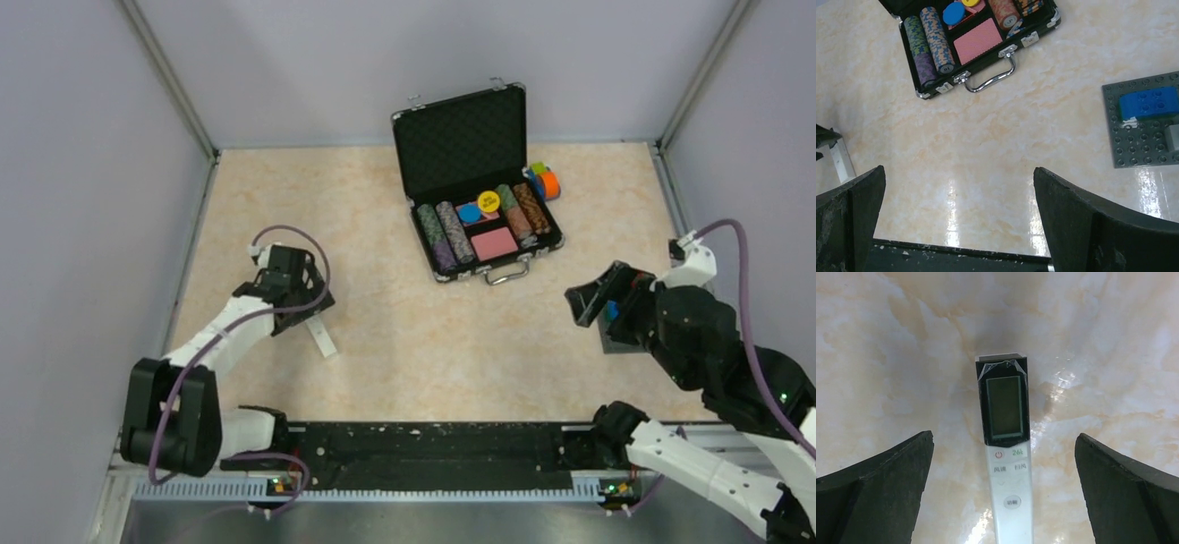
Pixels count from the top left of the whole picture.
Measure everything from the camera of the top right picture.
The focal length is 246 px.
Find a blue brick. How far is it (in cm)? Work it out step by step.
Location: (1150, 103)
Edge pixels: (1147, 90), (1152, 116)
Span in the image = sqrt((1152 - 1147)^2 + (116 - 90)^2) = 26 px
Physical span ≈ 3.4 cm
Depth = focal length * physical span / span in the image = 246 * 3.4 / 26 = 32.2 cm
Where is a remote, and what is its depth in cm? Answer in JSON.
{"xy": [841, 161], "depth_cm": 60.1}
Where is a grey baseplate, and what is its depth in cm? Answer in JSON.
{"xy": [1155, 130], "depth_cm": 33.2}
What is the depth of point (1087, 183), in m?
0.368
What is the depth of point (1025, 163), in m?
0.415
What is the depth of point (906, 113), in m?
0.551
